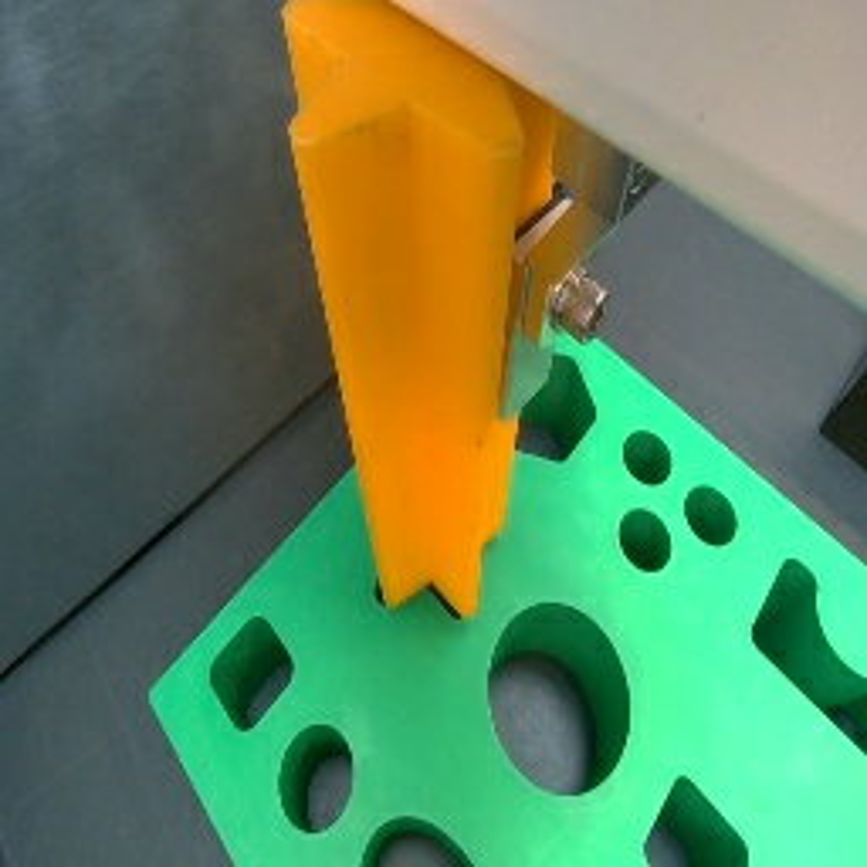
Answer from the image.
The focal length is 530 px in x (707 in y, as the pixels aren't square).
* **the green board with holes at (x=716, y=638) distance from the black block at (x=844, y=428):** 6 in
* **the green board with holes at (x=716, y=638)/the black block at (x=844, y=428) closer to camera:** the green board with holes
